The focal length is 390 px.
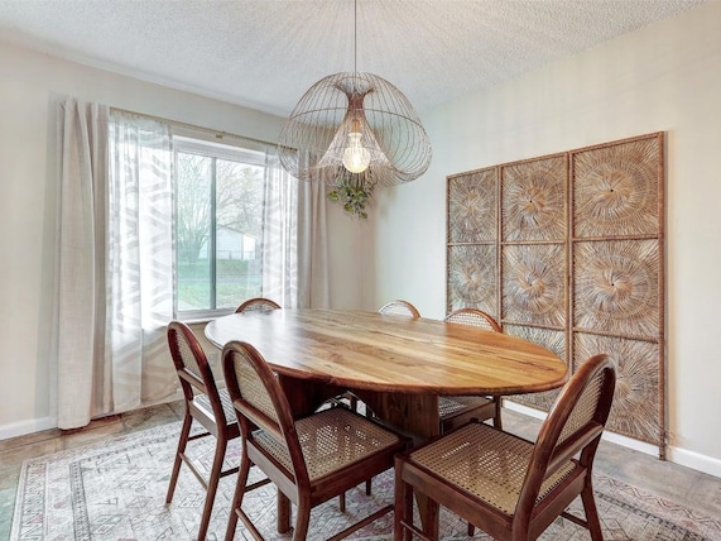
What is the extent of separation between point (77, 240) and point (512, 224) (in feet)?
9.69

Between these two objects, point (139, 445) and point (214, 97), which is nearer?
point (139, 445)

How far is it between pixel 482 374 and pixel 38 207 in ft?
9.51

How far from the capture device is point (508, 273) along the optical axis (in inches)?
112

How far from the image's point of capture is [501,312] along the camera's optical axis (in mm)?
2878

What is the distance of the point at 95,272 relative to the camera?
2716 millimetres

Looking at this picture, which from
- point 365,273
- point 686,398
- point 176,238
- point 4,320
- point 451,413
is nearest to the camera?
point 451,413

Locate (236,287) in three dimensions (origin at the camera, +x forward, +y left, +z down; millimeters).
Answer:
(3486, 1080, 149)

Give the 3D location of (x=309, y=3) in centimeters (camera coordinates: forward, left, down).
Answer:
(205, 26, -139)

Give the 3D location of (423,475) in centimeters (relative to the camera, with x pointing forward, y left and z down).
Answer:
(114, -19, 60)

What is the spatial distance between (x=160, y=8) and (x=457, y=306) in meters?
2.73

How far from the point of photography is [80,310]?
8.63ft

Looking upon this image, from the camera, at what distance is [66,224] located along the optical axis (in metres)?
2.58

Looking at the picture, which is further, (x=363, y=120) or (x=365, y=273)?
(x=365, y=273)

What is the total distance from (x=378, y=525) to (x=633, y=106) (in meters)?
2.62

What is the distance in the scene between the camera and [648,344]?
2.19 metres

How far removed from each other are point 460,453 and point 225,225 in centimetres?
280

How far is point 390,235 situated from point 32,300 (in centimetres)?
279

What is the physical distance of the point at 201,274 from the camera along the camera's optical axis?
3312 millimetres

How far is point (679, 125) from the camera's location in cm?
208

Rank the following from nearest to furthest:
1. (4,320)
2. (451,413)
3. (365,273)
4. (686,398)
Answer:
(451,413) → (686,398) → (4,320) → (365,273)

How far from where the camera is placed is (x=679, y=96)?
2.08m
